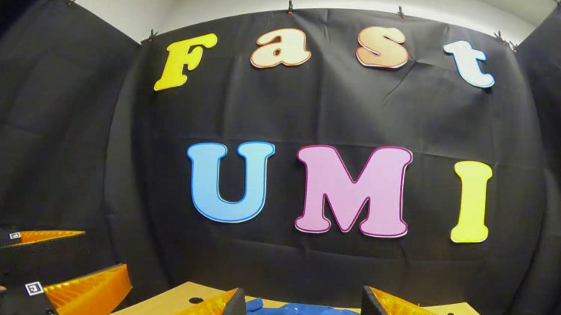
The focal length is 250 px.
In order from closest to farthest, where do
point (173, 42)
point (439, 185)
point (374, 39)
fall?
1. point (439, 185)
2. point (374, 39)
3. point (173, 42)

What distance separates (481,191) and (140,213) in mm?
1294

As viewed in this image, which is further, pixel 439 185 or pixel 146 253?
pixel 146 253

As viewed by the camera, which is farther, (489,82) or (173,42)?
(173,42)

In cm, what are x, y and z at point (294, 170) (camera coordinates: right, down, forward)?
(4.5, 4.5, 75.2)

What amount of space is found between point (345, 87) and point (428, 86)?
12.08 inches

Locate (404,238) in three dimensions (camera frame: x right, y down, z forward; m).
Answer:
(0.379, 0.274, 0.620)

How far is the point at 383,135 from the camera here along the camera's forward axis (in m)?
0.700

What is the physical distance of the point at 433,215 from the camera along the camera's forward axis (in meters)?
0.605

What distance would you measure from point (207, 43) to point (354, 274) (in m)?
1.152

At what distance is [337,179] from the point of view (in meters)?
0.706

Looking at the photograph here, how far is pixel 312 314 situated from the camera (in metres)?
0.593

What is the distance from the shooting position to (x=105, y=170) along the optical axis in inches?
30.85

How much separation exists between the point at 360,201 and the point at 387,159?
16.9 cm

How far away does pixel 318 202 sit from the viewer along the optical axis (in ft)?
2.332

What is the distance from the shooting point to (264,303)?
68.9cm

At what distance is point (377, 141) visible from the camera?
701 millimetres

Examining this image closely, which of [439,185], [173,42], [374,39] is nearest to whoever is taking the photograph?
[439,185]

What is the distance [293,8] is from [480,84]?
0.879 meters

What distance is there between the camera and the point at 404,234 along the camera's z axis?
62.1cm

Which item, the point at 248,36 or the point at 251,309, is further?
the point at 248,36

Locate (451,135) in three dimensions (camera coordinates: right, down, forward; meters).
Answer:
(0.558, -0.106, 0.640)

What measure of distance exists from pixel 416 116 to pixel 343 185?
362mm
